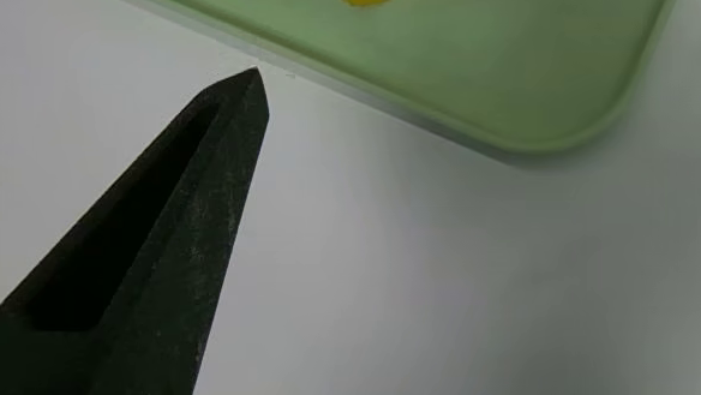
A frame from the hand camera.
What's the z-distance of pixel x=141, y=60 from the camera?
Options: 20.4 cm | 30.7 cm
30.7 cm
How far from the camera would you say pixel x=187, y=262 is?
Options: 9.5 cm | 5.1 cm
9.5 cm
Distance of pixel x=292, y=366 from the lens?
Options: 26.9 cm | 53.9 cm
26.9 cm
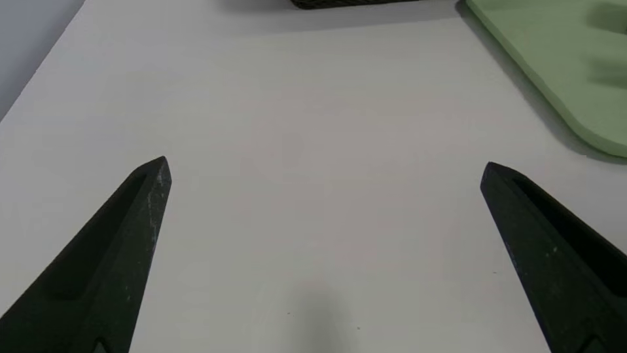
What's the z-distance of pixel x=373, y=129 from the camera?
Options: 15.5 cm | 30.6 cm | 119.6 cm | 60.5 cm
30.6 cm
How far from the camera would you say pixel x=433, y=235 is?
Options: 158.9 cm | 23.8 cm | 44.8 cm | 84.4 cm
23.8 cm
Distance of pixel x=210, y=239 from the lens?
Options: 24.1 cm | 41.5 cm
24.1 cm
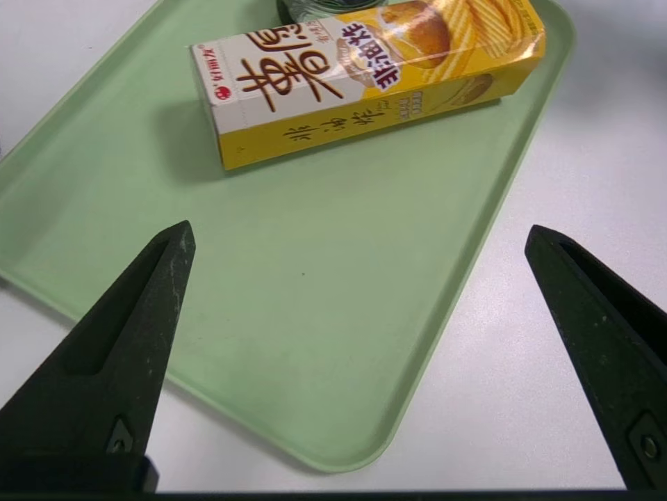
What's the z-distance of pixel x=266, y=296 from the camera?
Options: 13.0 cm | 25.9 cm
25.9 cm
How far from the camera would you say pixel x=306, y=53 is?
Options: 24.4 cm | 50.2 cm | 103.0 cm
24.4 cm
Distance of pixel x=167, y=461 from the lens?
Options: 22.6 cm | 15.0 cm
22.6 cm
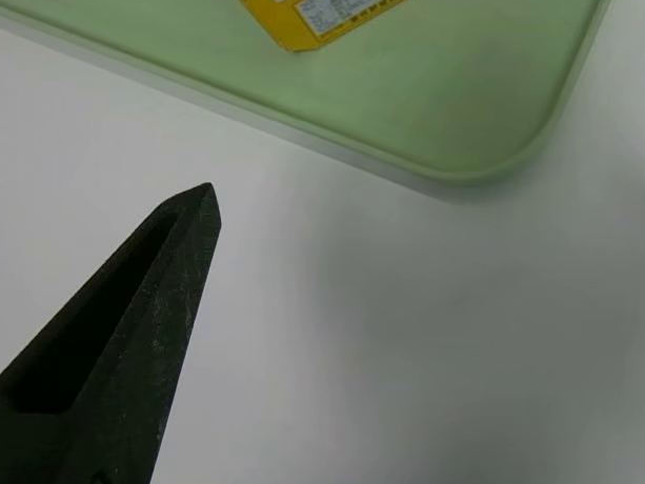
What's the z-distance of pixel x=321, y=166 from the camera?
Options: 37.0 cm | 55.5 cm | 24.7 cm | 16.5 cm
24.7 cm
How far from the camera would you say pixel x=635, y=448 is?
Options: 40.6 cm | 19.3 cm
19.3 cm
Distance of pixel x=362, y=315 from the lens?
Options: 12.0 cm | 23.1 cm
23.1 cm
